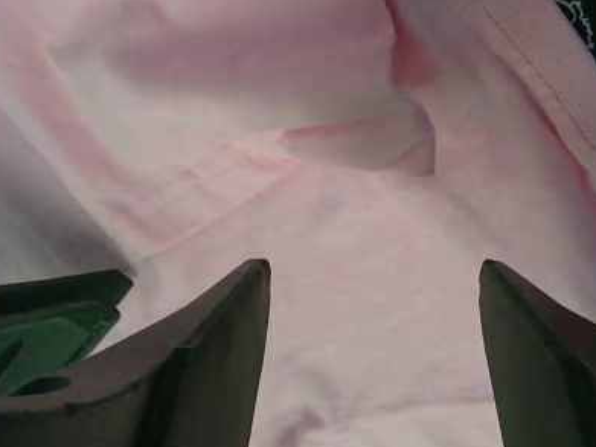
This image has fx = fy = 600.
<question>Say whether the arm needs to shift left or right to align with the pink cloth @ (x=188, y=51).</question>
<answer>Left</answer>
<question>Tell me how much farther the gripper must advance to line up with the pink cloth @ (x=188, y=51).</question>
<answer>7.8 cm</answer>
